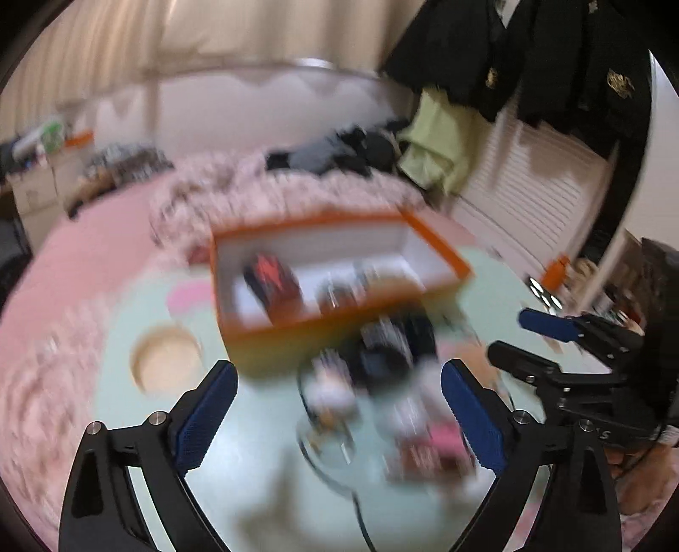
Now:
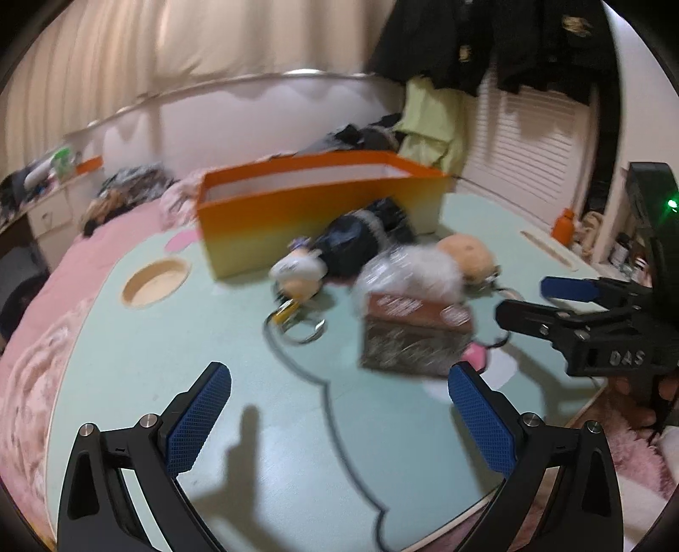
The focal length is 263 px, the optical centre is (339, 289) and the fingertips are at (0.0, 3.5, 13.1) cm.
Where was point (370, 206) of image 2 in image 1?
[397, 318]
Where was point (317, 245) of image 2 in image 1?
[343, 359]
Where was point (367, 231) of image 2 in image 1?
[395, 355]
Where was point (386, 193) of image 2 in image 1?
[414, 305]
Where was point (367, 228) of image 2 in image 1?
[395, 352]
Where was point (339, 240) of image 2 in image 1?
[368, 370]
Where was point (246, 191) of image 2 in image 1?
[260, 253]
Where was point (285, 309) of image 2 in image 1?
[319, 434]
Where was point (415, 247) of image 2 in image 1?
[436, 366]
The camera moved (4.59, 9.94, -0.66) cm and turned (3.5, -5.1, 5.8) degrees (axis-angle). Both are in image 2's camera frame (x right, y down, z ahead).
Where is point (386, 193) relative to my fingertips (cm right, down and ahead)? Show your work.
Match in image 1: (414, 305)
Lens distortion: small
Without the rotation = (414, 305) rotated by (-3.5, 5.1, -5.8) degrees = (443, 313)
Disparity in y = 313 - 193 = 120 px
Pixels from centre = 313 - 289 = 24 px
Depth = (focal length × move down - pixels from centre × move ahead) / disparity = (263 × 9.94 - 24 × (-0.66)) / 120 = (2614.22 - (-15.84)) / 120 = 2630.06 / 120 = 21.9 cm
Right of the camera ≈ 4.2 cm
Down from the camera ≈ -8.4 cm
Offset = (right, down, depth) - fingertips = (4.2, -8.4, 21.9) - (0.0, 3.5, 13.1) = (4.2, -11.9, 8.8) cm
Between the fingers? no
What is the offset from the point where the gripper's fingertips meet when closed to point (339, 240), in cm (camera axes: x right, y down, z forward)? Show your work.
Match in image 1: (368, 370)
Lens distortion: small
Without the rotation = (368, 370) rotated by (-3.5, 5.1, -5.8) degrees = (402, 385)
Disparity in y = 385 - 240 = 145 px
Pixels from centre = 385 - 289 = 96 px
Depth = (focal length × move down - pixels from centre × move ahead) / disparity = (263 × 9.94 - 96 × (-0.66)) / 145 = (2614.22 - (-63.36)) / 145 = 2677.58 / 145 = 18.5 cm
Right of the camera = (x - centre x) × depth / focal length = (339 - 339) × 18.5 / 263 = 0.0 cm
Down from the camera = (y - centre y) × depth / focal length = (240 - 289) × 18.5 / 263 = -3.4 cm
Offset = (right, down, depth) - fingertips = (0.0, -3.4, 18.5) - (0.0, 3.5, 13.1) = (0.0, -6.9, 5.4) cm
Between the fingers? no
